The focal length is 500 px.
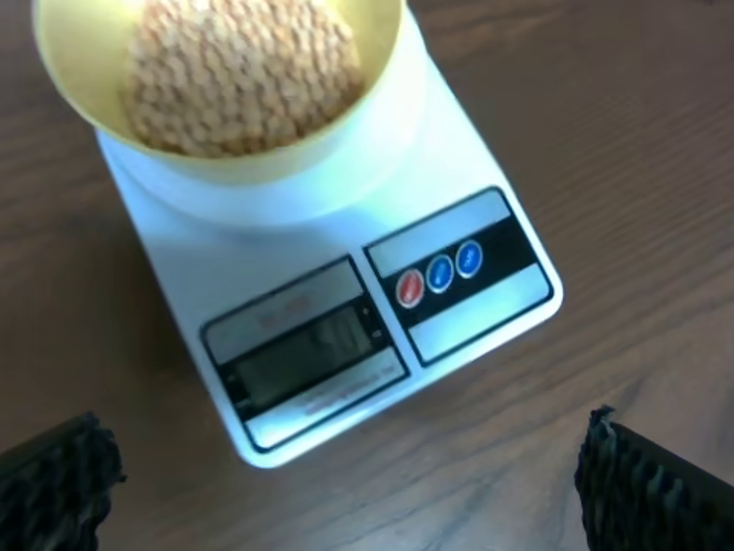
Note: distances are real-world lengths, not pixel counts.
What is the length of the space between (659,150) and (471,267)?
13.2 centimetres

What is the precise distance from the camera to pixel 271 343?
0.194 meters

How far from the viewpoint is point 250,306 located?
0.640 ft

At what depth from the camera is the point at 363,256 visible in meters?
0.205

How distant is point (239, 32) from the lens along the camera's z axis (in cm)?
19.5

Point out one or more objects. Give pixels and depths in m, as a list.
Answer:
- buttons (441, 276): 0.209 m
- display (311, 351): 0.196 m

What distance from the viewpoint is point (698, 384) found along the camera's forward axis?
22.8cm

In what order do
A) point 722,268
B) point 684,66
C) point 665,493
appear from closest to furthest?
point 665,493, point 722,268, point 684,66

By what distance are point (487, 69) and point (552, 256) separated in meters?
0.105

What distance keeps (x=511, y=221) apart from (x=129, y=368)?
0.573 feet

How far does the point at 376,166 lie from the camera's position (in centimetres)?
20.4

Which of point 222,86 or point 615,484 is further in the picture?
point 222,86

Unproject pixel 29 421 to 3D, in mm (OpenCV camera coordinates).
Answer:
(-137, 59, 196)

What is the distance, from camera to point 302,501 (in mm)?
199

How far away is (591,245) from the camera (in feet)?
0.791

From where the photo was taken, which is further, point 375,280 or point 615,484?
point 375,280

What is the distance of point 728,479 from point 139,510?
249 mm

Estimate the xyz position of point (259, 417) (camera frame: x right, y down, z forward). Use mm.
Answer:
(-42, 54, 189)
